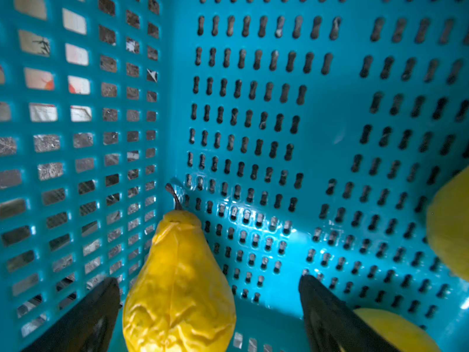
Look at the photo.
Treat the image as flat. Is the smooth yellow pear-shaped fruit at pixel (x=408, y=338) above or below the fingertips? Below.
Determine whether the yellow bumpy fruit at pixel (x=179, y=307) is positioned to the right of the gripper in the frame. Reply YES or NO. NO.
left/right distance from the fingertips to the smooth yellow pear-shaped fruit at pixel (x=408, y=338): Right by 10.2cm.
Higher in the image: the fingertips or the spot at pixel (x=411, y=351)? The fingertips.
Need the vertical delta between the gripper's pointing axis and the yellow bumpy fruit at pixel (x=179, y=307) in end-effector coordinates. Down by 1.7cm.
